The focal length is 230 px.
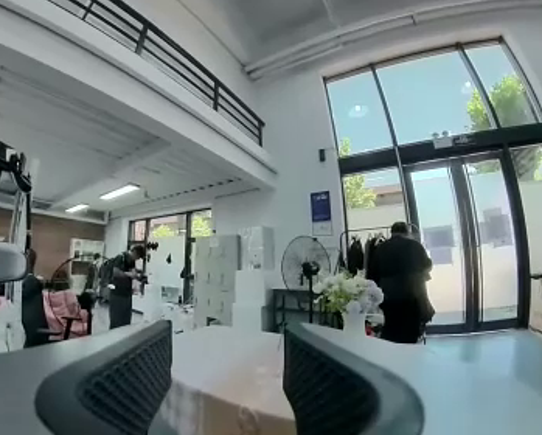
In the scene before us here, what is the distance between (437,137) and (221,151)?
311.8 centimetres

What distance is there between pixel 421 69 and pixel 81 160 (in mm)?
5820

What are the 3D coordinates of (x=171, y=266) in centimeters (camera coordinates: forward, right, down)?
(498.1, -226.8, 115.6)

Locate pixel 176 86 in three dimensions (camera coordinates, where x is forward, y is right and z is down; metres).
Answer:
(1.925, -0.879, -1.278)

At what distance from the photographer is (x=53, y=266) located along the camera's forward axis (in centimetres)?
421.9

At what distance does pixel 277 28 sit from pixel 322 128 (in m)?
2.46

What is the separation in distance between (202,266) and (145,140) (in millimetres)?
2246

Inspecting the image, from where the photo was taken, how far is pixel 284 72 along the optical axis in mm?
4169

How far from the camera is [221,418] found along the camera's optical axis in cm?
52.6

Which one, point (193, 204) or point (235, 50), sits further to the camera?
point (193, 204)

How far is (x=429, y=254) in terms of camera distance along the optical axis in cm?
302.6

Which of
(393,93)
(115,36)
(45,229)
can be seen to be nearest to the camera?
(115,36)

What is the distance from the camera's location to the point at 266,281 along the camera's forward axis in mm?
3276

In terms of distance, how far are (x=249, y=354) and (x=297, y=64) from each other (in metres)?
4.48

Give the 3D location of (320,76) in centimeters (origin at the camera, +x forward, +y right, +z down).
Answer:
(389.4, 97.9, -255.0)

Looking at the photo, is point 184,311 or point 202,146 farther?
point 184,311

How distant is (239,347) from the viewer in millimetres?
994

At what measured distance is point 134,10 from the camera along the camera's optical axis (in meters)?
1.70

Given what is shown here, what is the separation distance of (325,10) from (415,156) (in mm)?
3223

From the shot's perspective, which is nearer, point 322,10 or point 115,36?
point 115,36

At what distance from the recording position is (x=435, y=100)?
3176mm

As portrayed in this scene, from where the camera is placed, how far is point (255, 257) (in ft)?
11.41

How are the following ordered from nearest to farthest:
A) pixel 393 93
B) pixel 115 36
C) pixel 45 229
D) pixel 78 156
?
1. pixel 115 36
2. pixel 78 156
3. pixel 393 93
4. pixel 45 229
